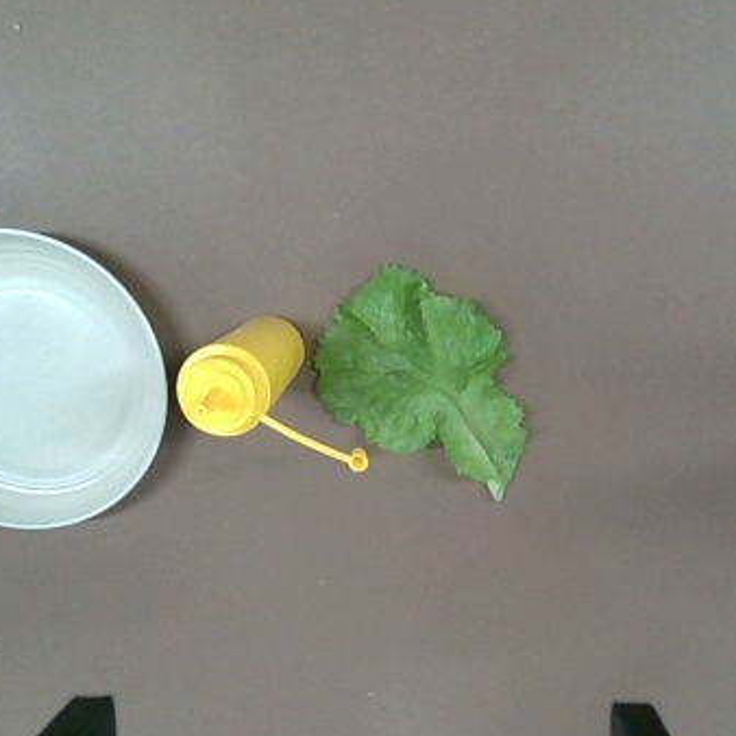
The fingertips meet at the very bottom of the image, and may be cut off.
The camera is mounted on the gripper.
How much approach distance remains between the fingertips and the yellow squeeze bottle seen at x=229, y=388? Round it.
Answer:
10 in
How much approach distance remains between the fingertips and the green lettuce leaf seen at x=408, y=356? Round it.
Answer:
15 in
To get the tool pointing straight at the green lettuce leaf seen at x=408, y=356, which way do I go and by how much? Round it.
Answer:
right 0 in, up 2 in
